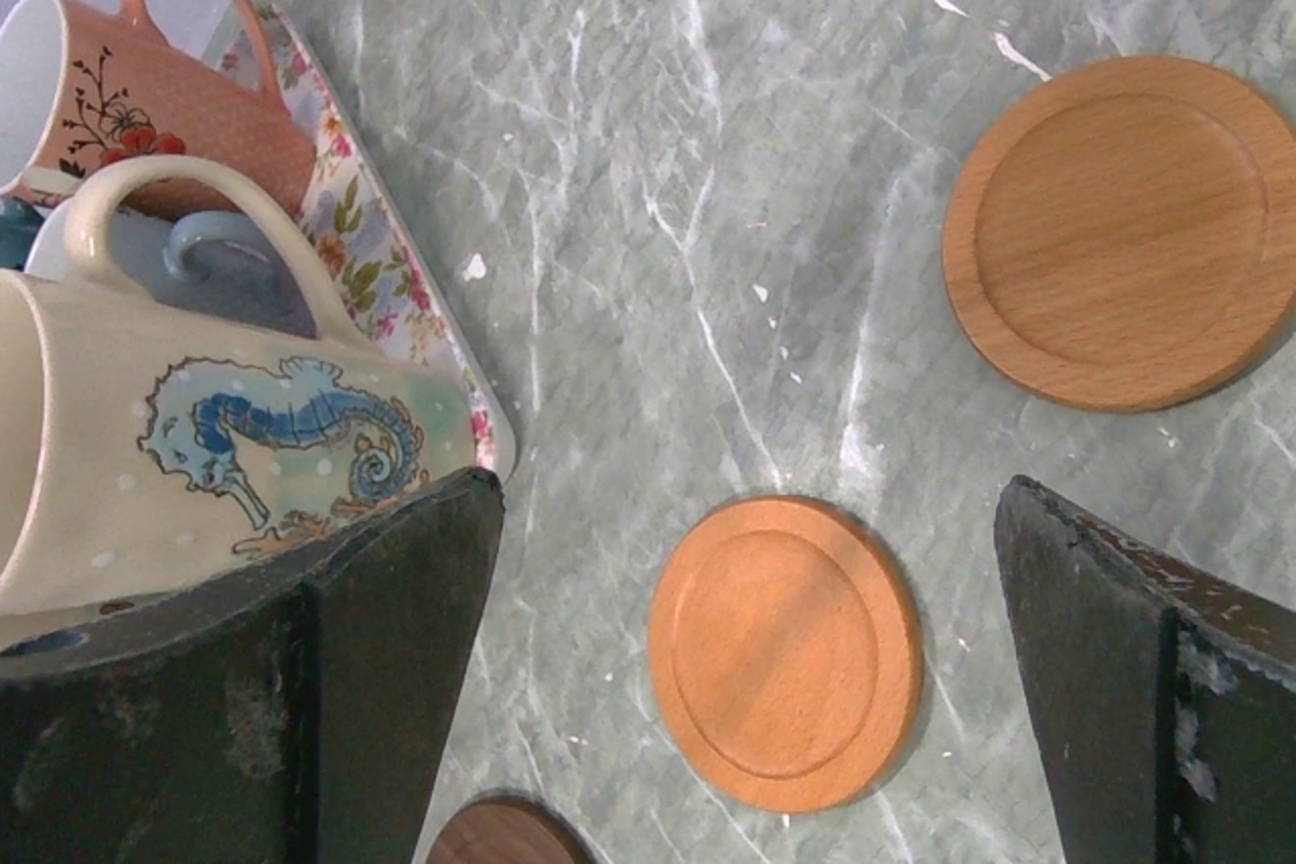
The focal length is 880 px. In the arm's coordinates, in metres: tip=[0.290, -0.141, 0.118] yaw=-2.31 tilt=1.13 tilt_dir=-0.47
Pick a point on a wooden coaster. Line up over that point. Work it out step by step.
Wooden coaster: at (1130, 234)
Going straight down, the gripper lands at: (950, 506)
Error right in the image ≈ 0.052 m
Error up in the image ≈ 0.066 m
Image right, in the arm's axes = (cos(yaw), sin(yaw)) = (cos(-2.31), sin(-2.31)) = (-0.674, -0.739)
Image up, in the arm's axes = (-sin(yaw), cos(yaw)) = (0.739, -0.674)
Move = error right · image right + error up · image up = 0.052 · (-0.674, -0.739) + 0.066 · (0.739, -0.674) = (0.014, -0.083) m
Target = tip + move = (0.290, -0.141) + (0.014, -0.083) = (0.304, -0.224) m
Length of the move = √(0.014² + (-0.083)²) = 0.084 m
Lined up to begin with (within 0.02 m)? 0.084 ≥ 0.02, so no
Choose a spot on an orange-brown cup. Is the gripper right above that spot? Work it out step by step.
Orange-brown cup: at (96, 98)
Going straight down, the gripper lands at: (950, 506)
Error right in the image ≈ -0.290 m
Error up in the image ≈ 0.149 m
Image right, in the arm's axes = (cos(yaw), sin(yaw)) = (cos(-2.31), sin(-2.31)) = (-0.674, -0.739)
Image up, in the arm's axes = (-sin(yaw), cos(yaw)) = (0.739, -0.674)
Move = error right · image right + error up · image up = -0.290 · (-0.674, -0.739) + 0.149 · (0.739, -0.674) = (0.306, 0.114) m
Target = tip + move = (0.290, -0.141) + (0.306, 0.114) = (0.596, -0.027) m
Length of the move = √(0.306² + 0.114²) = 0.327 m
Lined up (within 0.02 m)? 0.327 ≥ 0.02, so no
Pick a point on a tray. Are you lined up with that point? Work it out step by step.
Tray: at (347, 220)
Going straight down, the gripper lands at: (950, 506)
Error right in the image ≈ -0.274 m
Error up in the image ≈ 0.129 m
Image right, in the arm's axes = (cos(yaw), sin(yaw)) = (cos(-2.31), sin(-2.31)) = (-0.674, -0.739)
Image up, in the arm's axes = (-sin(yaw), cos(yaw)) = (0.739, -0.674)
Move = error right · image right + error up · image up = -0.274 · (-0.674, -0.739) + 0.129 · (0.739, -0.674) = (0.280, 0.116) m
Target = tip + move = (0.290, -0.141) + (0.280, 0.116) = (0.570, -0.025) m
Length of the move = √(0.280² + 0.116²) = 0.303 m
Lined up (within 0.02 m)? 0.303 ≥ 0.02, so no
